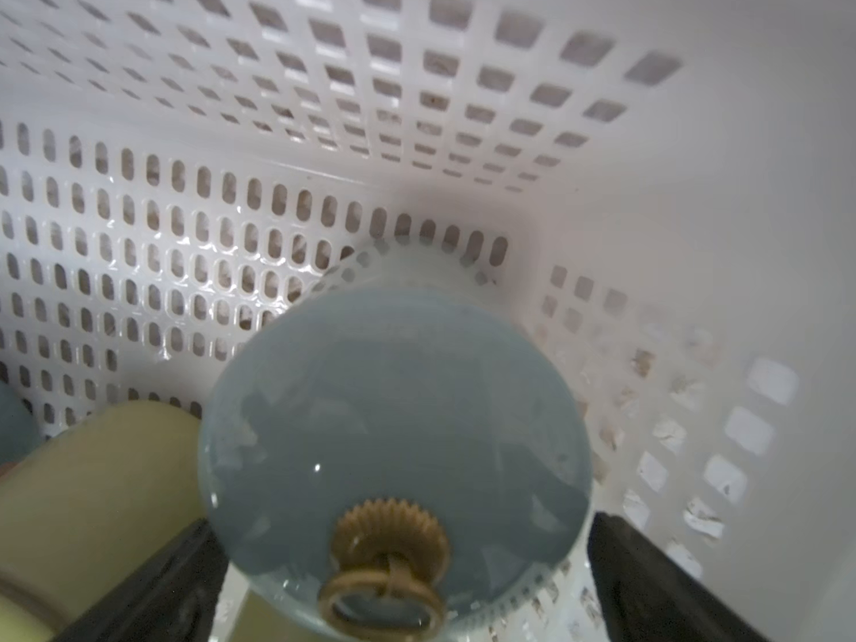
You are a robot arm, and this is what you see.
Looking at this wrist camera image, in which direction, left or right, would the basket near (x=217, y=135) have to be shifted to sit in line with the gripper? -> Right
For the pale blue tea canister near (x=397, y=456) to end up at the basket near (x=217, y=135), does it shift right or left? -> Left
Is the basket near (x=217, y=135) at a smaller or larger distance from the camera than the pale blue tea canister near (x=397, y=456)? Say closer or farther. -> Farther
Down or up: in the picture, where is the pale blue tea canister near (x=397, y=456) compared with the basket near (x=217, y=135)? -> Down
